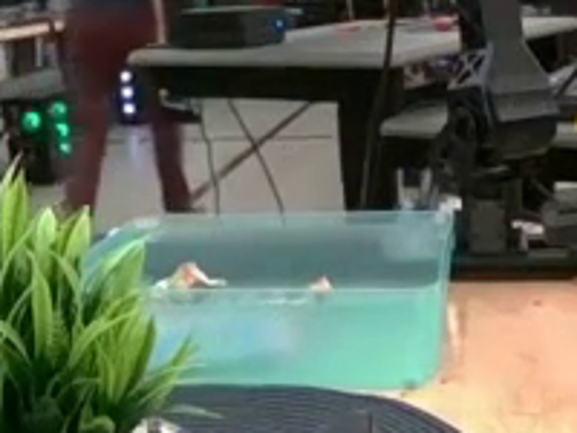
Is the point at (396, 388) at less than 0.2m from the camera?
no
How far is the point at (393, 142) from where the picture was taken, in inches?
45.0in
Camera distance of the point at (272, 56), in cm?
126.1cm
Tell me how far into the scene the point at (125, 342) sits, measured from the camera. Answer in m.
0.372m
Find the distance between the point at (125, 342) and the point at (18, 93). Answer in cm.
423.5cm
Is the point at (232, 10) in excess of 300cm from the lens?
no
